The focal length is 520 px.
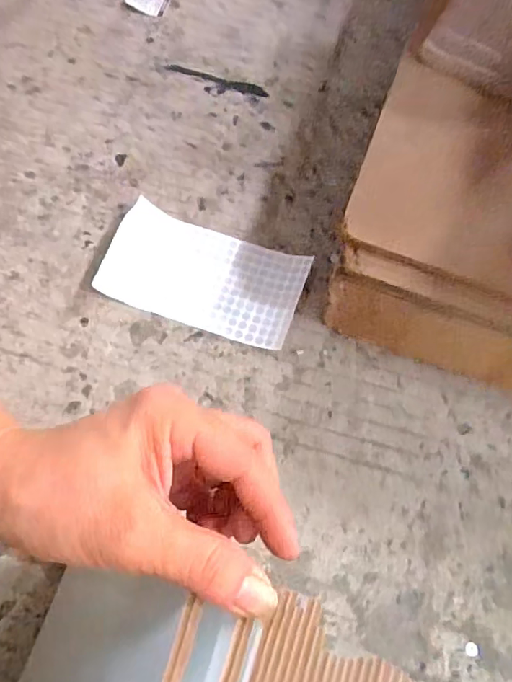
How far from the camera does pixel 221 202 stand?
0.646 m

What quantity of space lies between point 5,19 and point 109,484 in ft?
2.916

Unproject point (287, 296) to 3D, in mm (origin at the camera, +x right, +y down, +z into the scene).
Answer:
(35, -50, 584)

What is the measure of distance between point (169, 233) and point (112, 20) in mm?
418

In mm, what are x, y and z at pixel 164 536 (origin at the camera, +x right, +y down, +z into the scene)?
(-31, 66, 176)

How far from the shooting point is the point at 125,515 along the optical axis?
0.581 feet

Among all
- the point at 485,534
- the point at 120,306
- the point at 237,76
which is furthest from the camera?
the point at 237,76

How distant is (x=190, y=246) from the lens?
0.614 meters

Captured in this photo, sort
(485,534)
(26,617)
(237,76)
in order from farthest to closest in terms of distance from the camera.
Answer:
(237,76) > (485,534) > (26,617)

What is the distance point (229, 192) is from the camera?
0.655 metres

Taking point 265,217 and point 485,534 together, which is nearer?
point 485,534

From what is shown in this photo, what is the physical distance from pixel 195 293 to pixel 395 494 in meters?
0.298

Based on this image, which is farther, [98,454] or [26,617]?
[26,617]

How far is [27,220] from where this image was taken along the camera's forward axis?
629mm

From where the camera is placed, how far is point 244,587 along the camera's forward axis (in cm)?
18.6

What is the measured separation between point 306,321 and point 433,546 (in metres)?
0.257

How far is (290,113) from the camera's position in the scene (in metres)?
0.719

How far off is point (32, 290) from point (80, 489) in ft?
1.524

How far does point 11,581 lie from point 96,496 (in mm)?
362

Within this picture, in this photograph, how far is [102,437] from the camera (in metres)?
0.191

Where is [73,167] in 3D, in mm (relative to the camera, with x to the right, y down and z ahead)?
(-236, -223, 672)

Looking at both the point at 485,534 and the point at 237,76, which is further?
the point at 237,76

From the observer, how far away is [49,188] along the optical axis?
652 millimetres
